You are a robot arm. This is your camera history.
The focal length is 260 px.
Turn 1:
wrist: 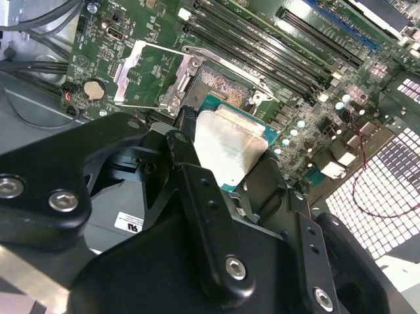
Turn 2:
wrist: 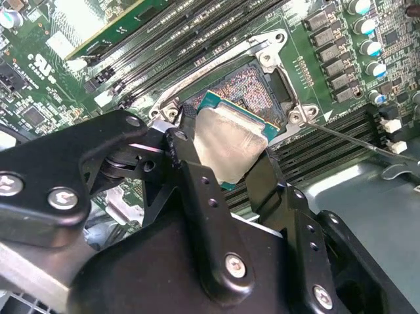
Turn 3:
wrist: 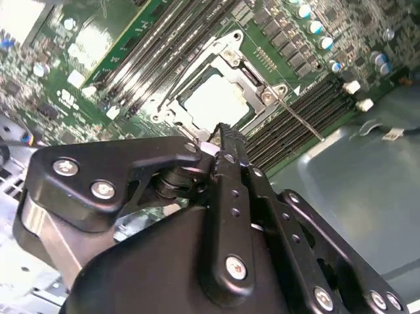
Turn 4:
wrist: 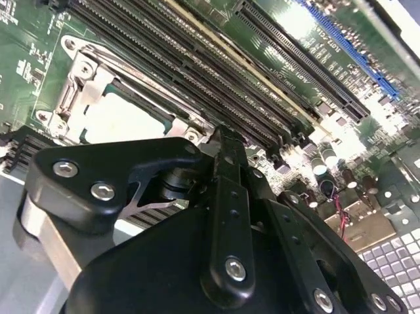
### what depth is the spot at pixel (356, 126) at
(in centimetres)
15.4

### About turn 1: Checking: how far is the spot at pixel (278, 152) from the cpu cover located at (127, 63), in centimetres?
18.6

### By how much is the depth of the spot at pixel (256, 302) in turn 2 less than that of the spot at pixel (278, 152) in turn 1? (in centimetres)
23.6

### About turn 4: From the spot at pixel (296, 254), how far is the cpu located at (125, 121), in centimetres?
12.1

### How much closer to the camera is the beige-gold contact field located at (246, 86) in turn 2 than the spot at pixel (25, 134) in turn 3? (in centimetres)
5.7

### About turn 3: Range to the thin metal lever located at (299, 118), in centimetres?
22.5

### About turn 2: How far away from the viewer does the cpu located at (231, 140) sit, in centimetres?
14.2

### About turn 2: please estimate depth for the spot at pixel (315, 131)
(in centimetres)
19.1

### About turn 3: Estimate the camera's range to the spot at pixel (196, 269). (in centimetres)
6.5

